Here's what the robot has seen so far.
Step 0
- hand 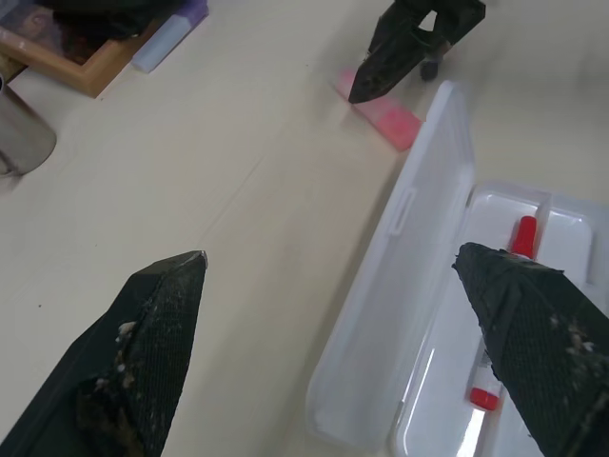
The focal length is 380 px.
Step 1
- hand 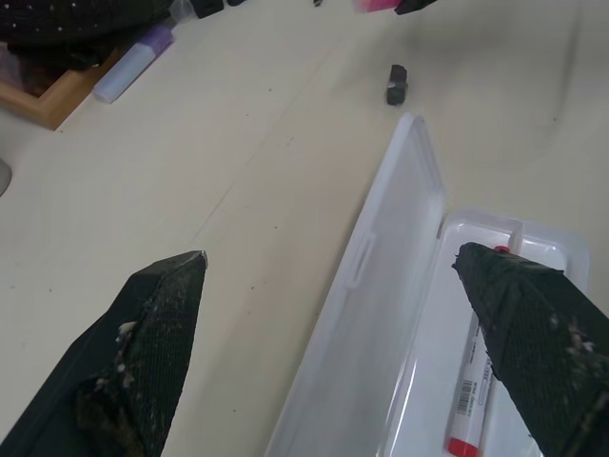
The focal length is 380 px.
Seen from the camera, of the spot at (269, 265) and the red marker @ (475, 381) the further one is the spot at (269, 265).
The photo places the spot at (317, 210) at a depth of 29 cm.
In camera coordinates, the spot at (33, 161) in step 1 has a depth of 38 cm.
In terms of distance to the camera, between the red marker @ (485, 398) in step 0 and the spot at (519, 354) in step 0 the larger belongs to the red marker @ (485, 398) in step 0.
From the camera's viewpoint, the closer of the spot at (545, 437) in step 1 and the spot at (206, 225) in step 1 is the spot at (545, 437) in step 1.
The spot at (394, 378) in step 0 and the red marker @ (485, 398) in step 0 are 5 cm apart.
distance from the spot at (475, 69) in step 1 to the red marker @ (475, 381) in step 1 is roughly 27 cm
